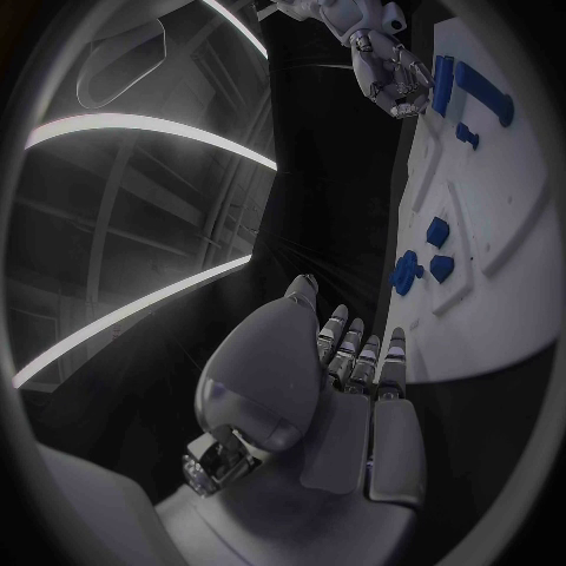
Is point x=156, y=244 more distant from the camera than 3 ft? yes
How much more depth does point x=192, y=179 have than point x=423, y=245 in feet? 5.5 ft
Work out how far point x=381, y=328 is from the camera's viewpoint. Answer in feet. 0.9 ft
Between point x=231, y=236 and point x=357, y=219, which is nearer the lens? point x=357, y=219
